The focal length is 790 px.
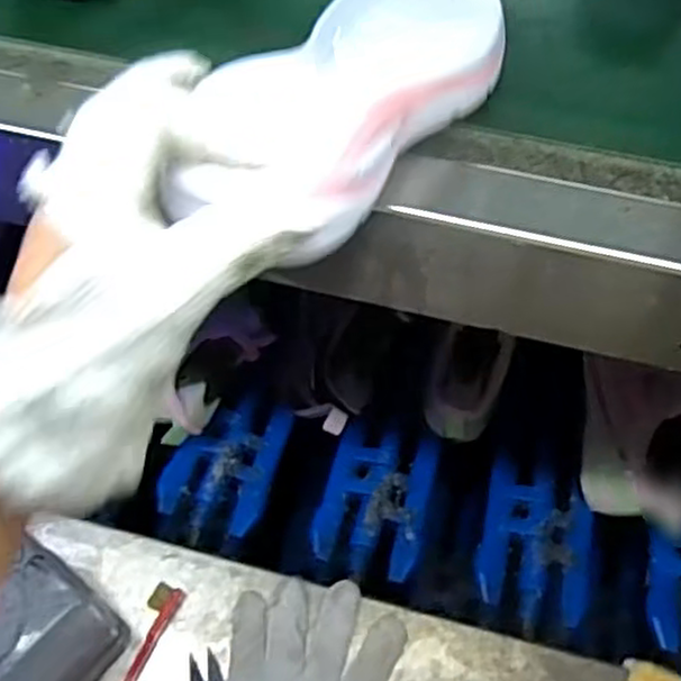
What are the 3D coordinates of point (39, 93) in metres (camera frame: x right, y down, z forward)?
(-0.148, -0.122, 0.386)

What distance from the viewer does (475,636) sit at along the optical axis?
0.622 meters

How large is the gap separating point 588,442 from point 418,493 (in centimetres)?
16.2

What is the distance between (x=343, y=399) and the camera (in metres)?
0.706

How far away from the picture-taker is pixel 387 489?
28.37 inches

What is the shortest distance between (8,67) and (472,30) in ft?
0.772

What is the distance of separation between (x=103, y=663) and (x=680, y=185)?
0.518 m

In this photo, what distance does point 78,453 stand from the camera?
0.236m

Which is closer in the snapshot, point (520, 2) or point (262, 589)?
point (520, 2)

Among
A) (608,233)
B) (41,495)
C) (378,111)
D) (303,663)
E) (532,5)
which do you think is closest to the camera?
(41,495)

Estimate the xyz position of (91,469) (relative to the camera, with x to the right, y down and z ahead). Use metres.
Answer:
(-0.073, 0.037, 0.242)

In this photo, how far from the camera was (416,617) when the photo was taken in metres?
0.628

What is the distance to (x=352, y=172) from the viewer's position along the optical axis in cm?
28.6

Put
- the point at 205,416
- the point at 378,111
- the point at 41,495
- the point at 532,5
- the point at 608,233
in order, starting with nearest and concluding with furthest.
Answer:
the point at 41,495, the point at 378,111, the point at 608,233, the point at 532,5, the point at 205,416

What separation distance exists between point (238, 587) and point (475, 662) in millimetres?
187

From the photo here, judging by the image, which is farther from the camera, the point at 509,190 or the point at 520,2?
the point at 520,2

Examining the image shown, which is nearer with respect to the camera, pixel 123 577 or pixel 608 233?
pixel 608 233

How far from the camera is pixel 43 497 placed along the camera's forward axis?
240 millimetres

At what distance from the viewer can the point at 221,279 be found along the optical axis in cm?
24.7

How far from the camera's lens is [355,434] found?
75.3 cm

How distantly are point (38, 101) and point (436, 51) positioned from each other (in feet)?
0.642

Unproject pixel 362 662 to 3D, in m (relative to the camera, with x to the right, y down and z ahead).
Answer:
(0.017, 0.234, 0.611)

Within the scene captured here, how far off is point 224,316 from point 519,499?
30.8cm
